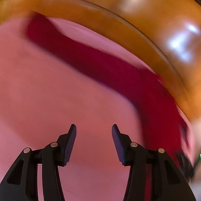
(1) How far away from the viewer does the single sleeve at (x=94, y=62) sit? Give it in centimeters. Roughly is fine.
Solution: 24 cm
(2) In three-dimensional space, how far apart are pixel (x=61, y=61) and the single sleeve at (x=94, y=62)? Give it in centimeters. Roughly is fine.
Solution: 9 cm
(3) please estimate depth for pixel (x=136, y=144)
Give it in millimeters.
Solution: 74 mm
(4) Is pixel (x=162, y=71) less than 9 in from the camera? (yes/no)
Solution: no
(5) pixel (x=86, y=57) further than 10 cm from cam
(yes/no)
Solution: yes
